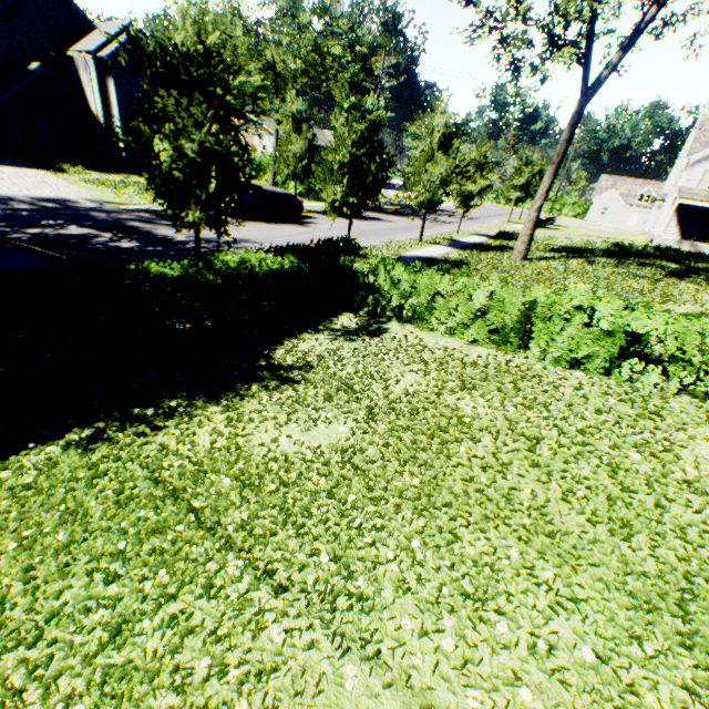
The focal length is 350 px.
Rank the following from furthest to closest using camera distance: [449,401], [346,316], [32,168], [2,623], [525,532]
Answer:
[32,168] → [346,316] → [449,401] → [525,532] → [2,623]

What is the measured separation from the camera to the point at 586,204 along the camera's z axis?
6103 cm

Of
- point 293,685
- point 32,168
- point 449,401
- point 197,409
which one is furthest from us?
point 32,168

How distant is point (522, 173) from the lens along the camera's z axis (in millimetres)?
36906

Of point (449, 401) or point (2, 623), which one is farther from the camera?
point (449, 401)

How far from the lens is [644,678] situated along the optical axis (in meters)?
2.60

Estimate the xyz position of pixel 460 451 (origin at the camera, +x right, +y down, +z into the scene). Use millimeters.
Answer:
(1510, 1383, 5059)

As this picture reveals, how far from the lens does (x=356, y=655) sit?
2760 mm

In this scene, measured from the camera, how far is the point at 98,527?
368 centimetres

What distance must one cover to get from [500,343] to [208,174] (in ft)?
26.3

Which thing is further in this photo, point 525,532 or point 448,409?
point 448,409

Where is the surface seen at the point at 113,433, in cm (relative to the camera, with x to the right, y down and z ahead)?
(-349, 115, 513)

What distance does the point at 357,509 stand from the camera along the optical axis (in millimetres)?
3998

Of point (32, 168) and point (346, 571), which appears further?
point (32, 168)

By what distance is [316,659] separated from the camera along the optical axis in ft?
9.00

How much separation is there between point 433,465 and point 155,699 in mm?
3413

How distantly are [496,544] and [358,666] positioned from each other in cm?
179

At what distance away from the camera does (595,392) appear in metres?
6.75

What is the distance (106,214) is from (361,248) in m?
14.6

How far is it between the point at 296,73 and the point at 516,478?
131 feet

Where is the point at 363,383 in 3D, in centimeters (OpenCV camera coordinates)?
(17, 54, 653)

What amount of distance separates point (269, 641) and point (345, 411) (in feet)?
10.5

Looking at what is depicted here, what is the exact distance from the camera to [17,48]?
24.4 metres
